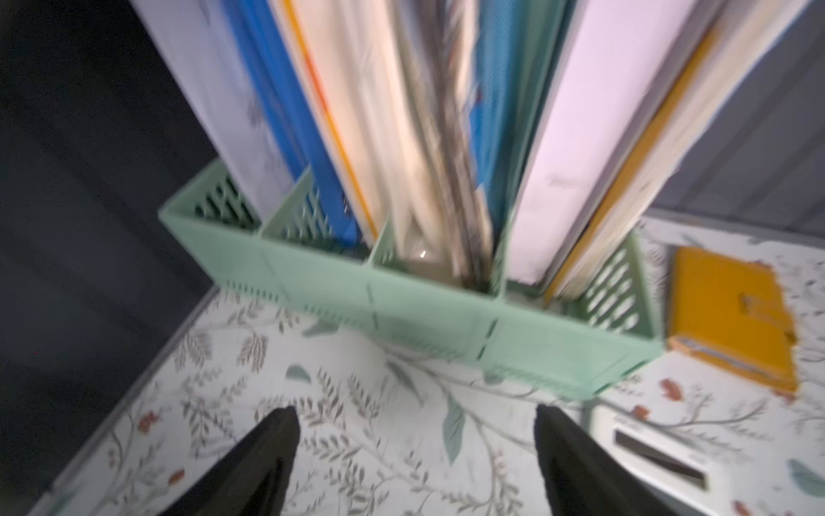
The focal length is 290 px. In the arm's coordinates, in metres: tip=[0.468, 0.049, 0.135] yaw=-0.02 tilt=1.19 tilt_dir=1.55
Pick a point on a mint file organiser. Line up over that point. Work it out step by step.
Mint file organiser: pixel (401, 308)
Spot straight below the gripper: (412, 474)
Gap right in the image: about -0.007 m
Gap up in the image: about 0.079 m
Image right, in the arm's axes = (cos(yaw), sin(yaw)) = (cos(-0.02), sin(-0.02)) = (1.000, -0.020)
Image up, in the arm's axes = (-sin(yaw), cos(yaw)) = (0.020, 1.000)
Move = gap right * image right + gap up * image up = -0.007 * (1.000, -0.020) + 0.079 * (0.020, 1.000) = (-0.005, 0.079) m
New position = tip + move = (0.468, 0.049) + (-0.005, 0.079) = (0.463, 0.128) m
Distance to move = sqrt((-0.005)^2 + 0.079^2) = 0.079 m
Already lined up (within 0.02 m)? 0.079 >= 0.02, so no
